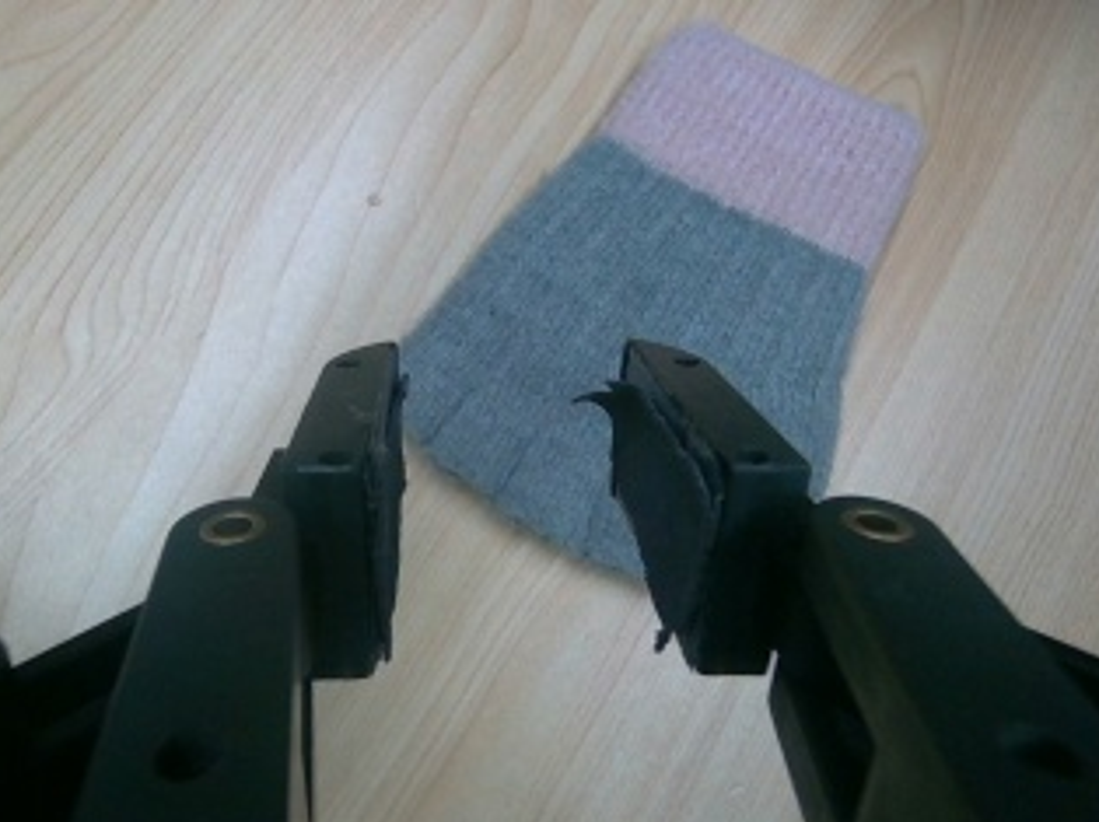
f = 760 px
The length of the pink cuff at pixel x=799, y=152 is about 0.086 m.
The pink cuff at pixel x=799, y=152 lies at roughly 0.223 m from the camera.
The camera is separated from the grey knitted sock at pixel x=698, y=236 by 0.214 m.
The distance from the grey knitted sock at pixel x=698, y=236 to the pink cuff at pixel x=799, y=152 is 0.043 m.
